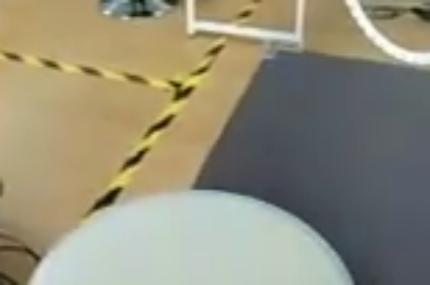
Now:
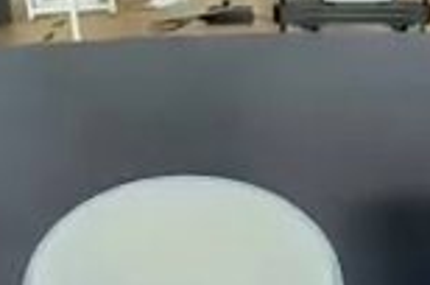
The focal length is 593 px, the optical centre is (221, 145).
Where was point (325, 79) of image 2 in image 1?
out of view
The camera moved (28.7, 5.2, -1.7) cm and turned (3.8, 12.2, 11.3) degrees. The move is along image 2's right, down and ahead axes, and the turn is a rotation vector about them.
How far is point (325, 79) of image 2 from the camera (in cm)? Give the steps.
In image 1: out of view, so can't triangulate
Estimated depth: about 52.8 cm
